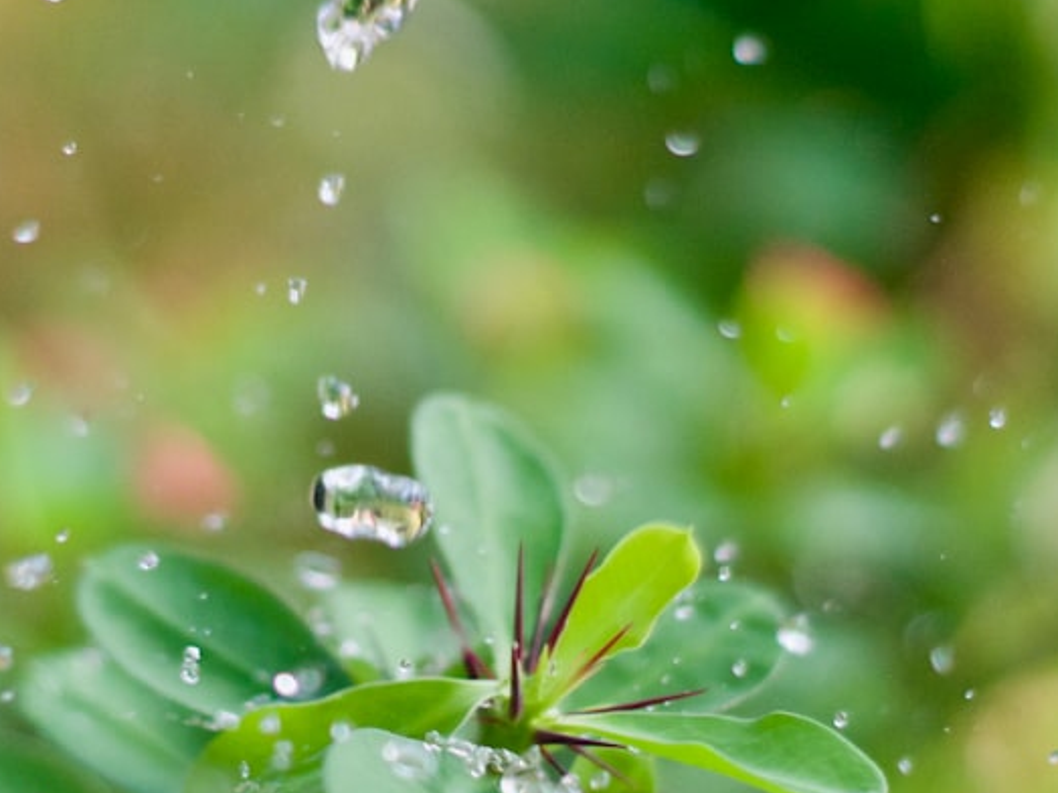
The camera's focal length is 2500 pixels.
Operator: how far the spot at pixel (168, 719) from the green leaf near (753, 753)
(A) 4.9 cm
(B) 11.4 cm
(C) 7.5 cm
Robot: (A) 4.9 cm
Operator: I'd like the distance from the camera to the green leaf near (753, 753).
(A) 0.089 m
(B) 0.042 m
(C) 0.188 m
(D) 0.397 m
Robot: (C) 0.188 m
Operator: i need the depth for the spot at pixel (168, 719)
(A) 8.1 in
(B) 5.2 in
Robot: (A) 8.1 in
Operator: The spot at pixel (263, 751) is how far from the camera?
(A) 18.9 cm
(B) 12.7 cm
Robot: (A) 18.9 cm
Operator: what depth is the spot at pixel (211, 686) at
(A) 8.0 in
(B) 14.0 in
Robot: (A) 8.0 in
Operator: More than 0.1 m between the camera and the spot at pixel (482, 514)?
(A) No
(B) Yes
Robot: (B) Yes
